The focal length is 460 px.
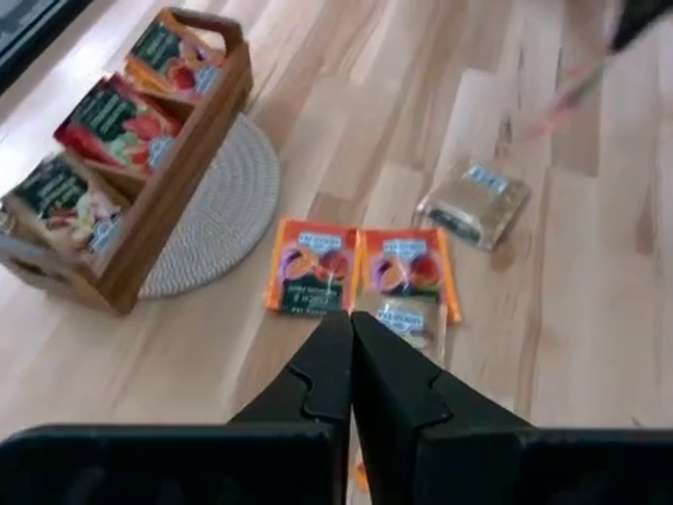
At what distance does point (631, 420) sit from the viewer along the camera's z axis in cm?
29.5

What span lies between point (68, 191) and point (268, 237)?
140mm

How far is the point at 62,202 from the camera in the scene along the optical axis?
280mm

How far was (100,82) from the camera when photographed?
31.8cm

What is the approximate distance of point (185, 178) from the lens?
33.9cm

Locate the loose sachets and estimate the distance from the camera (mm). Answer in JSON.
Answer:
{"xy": [314, 267], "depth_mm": 333}

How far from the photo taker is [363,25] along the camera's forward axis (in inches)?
18.99

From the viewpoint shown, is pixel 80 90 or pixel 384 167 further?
pixel 80 90

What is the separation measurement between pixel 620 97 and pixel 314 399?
498 mm

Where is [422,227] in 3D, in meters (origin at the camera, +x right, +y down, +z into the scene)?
(0.067, -0.019, 0.360)

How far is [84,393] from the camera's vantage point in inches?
11.16

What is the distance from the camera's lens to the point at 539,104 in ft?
1.426

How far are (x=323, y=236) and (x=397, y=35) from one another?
260mm

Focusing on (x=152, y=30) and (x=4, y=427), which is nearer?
(x=4, y=427)

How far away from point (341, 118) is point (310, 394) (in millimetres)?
377

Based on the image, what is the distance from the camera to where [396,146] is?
1.316 feet

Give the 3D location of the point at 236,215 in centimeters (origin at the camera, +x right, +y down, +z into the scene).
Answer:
(-7.8, -2.9, 34.9)

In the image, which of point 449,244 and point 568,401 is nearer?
point 568,401
